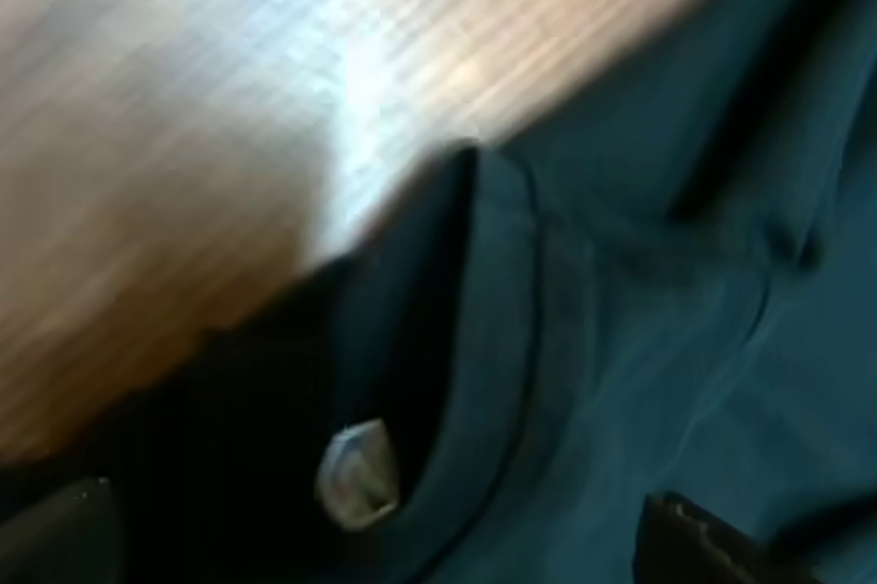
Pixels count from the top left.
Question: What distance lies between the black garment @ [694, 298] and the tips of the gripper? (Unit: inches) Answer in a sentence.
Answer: I estimate 4 inches.

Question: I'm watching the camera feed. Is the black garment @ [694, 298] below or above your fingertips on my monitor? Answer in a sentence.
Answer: The black garment @ [694, 298] appears above the fingertips in the photo.

